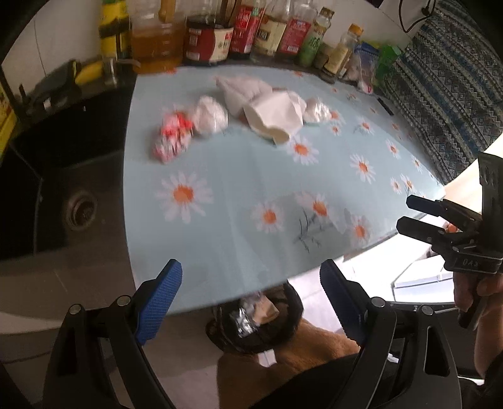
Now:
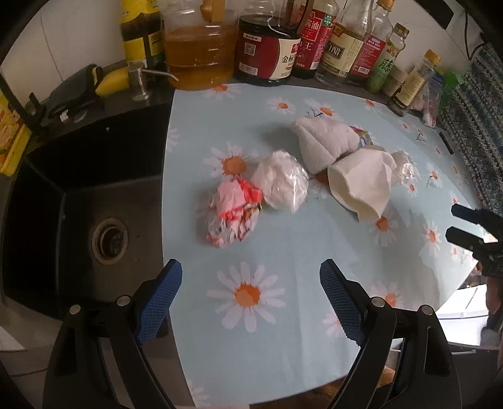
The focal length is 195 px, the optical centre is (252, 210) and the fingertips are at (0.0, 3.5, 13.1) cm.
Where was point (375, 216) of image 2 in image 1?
[286, 136]
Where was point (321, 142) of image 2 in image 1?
[237, 90]
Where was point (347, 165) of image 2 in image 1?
[257, 102]
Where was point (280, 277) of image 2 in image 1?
[208, 181]
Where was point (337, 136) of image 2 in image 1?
[249, 84]
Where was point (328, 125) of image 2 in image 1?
[243, 79]
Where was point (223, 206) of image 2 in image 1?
[164, 126]
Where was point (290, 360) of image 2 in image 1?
[222, 244]
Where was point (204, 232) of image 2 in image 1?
[152, 150]
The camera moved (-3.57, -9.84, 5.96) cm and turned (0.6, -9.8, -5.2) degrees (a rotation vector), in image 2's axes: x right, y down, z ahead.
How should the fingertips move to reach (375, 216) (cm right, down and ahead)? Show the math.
Same point in image 1: (286, 136)
Lens distortion: too large to triangulate
Depth by eye ≈ 18.1 cm
Right of the camera ≈ 13.4 cm
Down from the camera ≈ 0.7 cm
From the fingertips = (right, down, depth) - fingertips = (13.4, 0.7, 18.1) - (0.0, 3.5, 13.1) = (13.4, -2.8, 5.0) cm
Between the fingers? no
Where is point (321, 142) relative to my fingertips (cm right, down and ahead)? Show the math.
Same point in image 1: (237, 90)
Lens distortion: too large to triangulate
Depth by eye ≈ 18.0 cm
Right of the camera ≈ 7.0 cm
Down from the camera ≈ -6.9 cm
From the fingertips = (right, down, depth) - fingertips = (7.0, -6.9, 18.0) - (0.0, 3.5, 13.1) = (7.0, -10.4, 4.9) cm
Between the fingers? no
